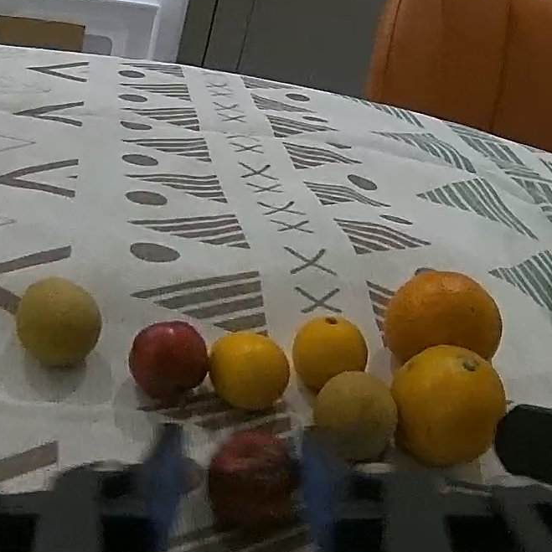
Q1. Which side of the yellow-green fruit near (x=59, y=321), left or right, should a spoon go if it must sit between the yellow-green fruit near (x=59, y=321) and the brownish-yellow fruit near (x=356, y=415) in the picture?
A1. Right

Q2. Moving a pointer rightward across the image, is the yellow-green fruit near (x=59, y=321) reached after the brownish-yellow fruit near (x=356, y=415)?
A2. No

